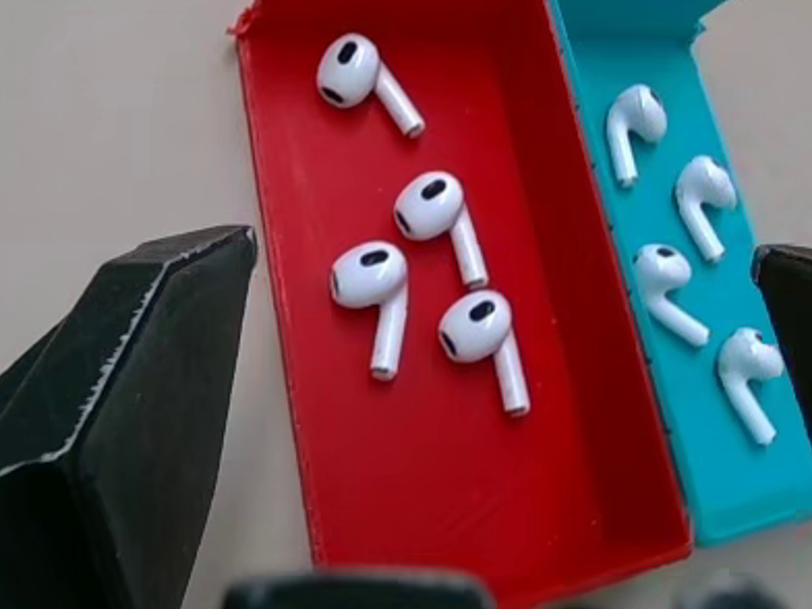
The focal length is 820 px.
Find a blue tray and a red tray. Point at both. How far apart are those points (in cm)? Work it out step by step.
Blue tray: at (626, 30), depth ≈ 25.1 cm
Red tray: at (554, 502), depth ≈ 19.1 cm
Difference in the image plane ≈ 12.7 cm
Depth difference = 25.1 - 19.1 = 6.0 cm
Total distance = sqrt(difference in the image plane^2 + depth difference^2) = sqrt(12.7^2 + 6.0^2) = 14.0 cm
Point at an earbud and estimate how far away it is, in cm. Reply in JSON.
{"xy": [475, 330], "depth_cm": 19.0}
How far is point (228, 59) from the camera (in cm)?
20.6
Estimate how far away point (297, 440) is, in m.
0.18
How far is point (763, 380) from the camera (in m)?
0.23
